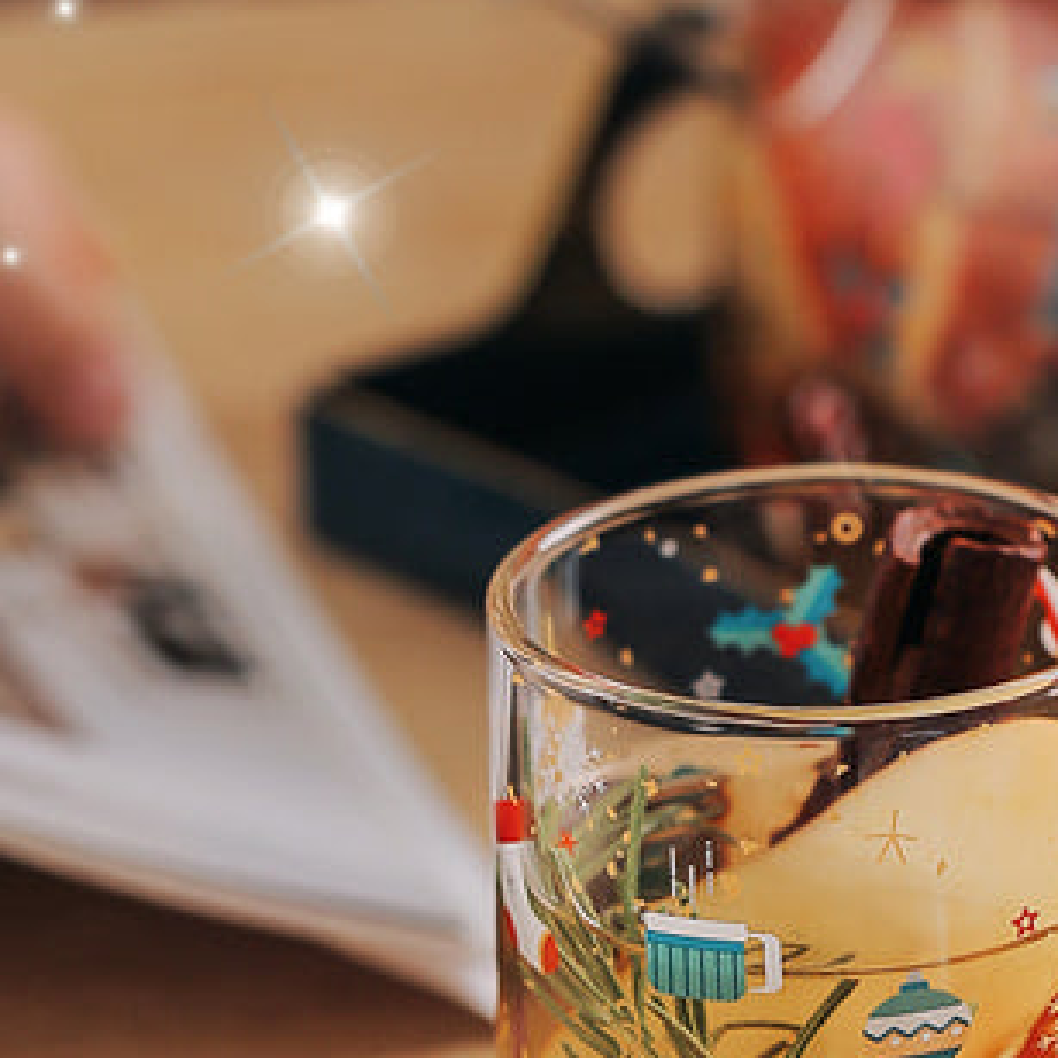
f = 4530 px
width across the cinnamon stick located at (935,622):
2 centimetres.
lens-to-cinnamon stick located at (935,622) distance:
52 centimetres.
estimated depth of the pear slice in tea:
50 centimetres.
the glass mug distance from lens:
50 centimetres.
